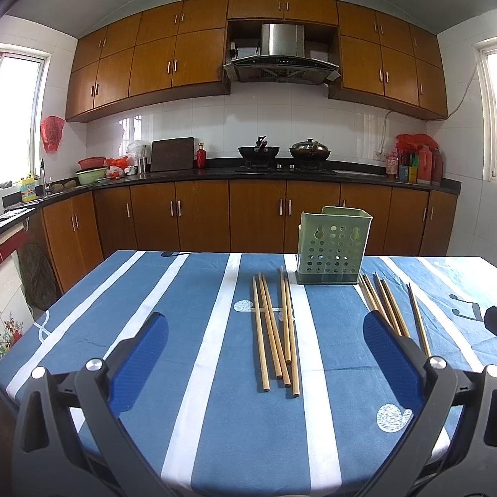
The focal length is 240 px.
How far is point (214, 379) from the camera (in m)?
0.244
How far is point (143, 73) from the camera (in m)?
1.325
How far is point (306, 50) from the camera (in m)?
1.602
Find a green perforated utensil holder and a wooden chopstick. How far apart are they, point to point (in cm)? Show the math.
Green perforated utensil holder: pixel (332, 239), depth ≈ 42.4 cm
Wooden chopstick: pixel (256, 301), depth ≈ 39.7 cm
Difference in the image plane ≈ 17.7 cm
Depth difference = 42.4 − 39.7 = 2.7 cm
Straight-line distance = √(difference in the image plane² + depth difference²) = √(17.7² + 2.7²) = 17.9 cm
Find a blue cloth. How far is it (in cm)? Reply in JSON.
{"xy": [254, 447], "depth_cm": 16.4}
